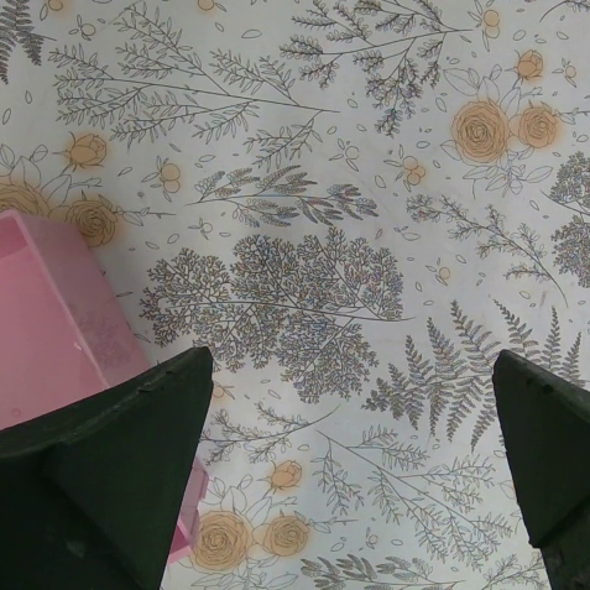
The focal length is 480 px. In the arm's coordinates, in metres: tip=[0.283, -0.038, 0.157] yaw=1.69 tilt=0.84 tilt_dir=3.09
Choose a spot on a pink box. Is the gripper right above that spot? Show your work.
Pink box: pixel (47, 342)
Spot straight below the gripper: (303, 319)
Error right in the picture ≈ -0.141 m
Error up in the picture ≈ -0.012 m
Picture right, in the arm's axes = (cos(yaw), sin(yaw)) = (cos(1.69), sin(1.69)) = (-0.119, 0.993)
Picture up, in the arm's axes = (-sin(yaw), cos(yaw)) = (-0.993, -0.119)
Move = error right × picture right + error up × picture up = -0.141 × (-0.119, 0.993) + (-0.012) × (-0.993, -0.119) = (0.029, -0.139) m
Goal = tip + move = (0.283, -0.038) + (0.029, -0.139) = (0.312, -0.177) m
Distance to move = √(0.029² + (-0.139)²) = 0.142 m
Lined up (within 0.02 m)? 0.142 ≥ 0.02, so no
